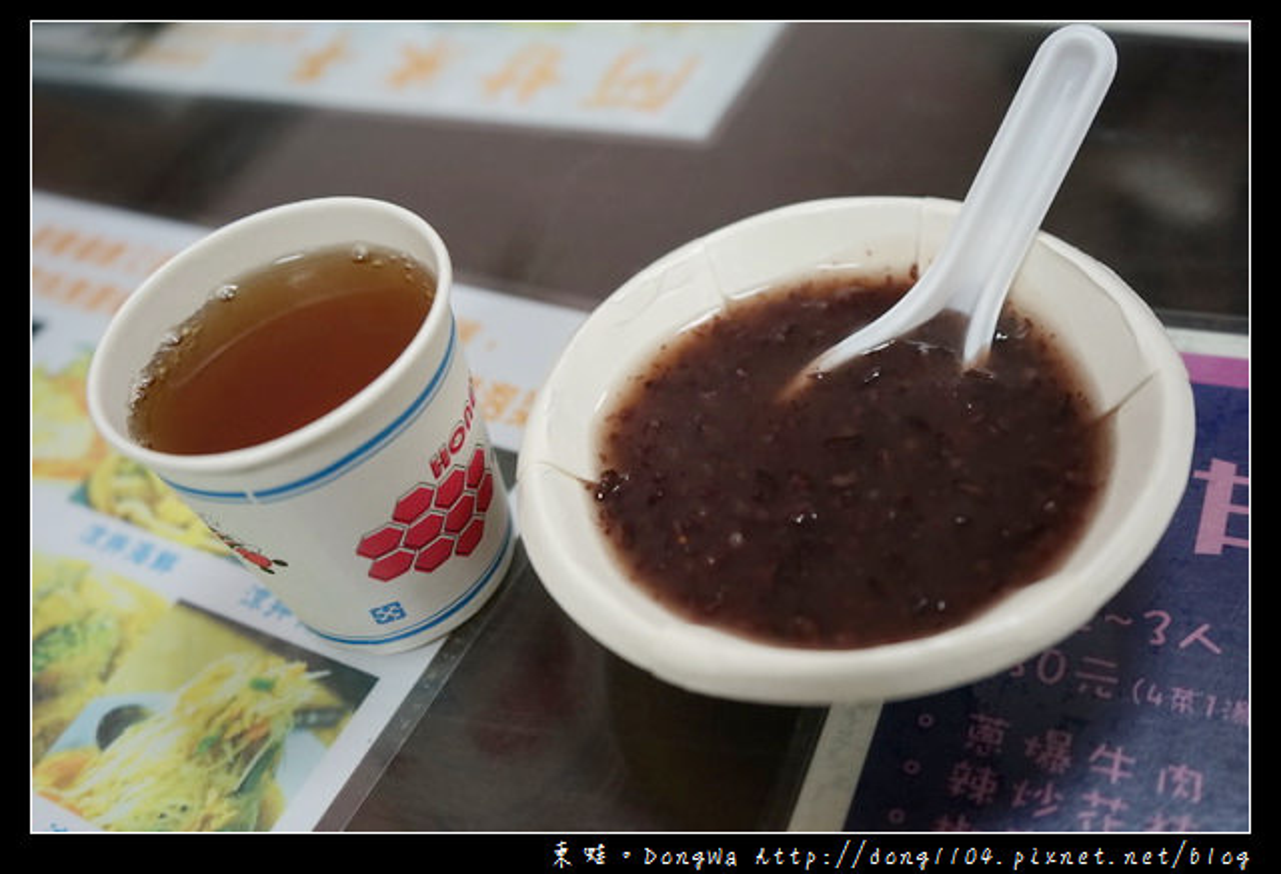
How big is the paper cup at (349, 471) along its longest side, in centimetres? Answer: 9
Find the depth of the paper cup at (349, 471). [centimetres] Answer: 26
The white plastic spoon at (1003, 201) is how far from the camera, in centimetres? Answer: 30
